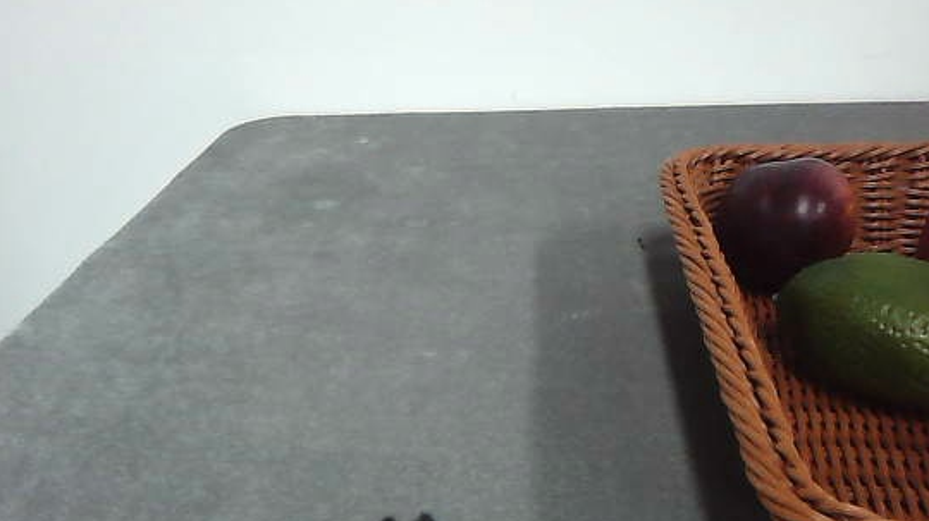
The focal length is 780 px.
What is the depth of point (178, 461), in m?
0.320
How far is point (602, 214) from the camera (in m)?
0.502
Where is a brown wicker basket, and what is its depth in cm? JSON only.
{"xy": [849, 471], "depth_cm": 27.6}
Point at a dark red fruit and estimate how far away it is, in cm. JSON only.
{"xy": [783, 220], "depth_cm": 35.4}
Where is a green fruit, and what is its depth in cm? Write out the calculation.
Position in the image: (861, 315)
Endpoints: (861, 253), (861, 394)
Size in the image = 394 - 253 = 141 px
True size ~ 5.5 cm
Depth = focal length * true size / size in the image = 780 * 5.5 / 141 = 30.4 cm
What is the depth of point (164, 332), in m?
0.409
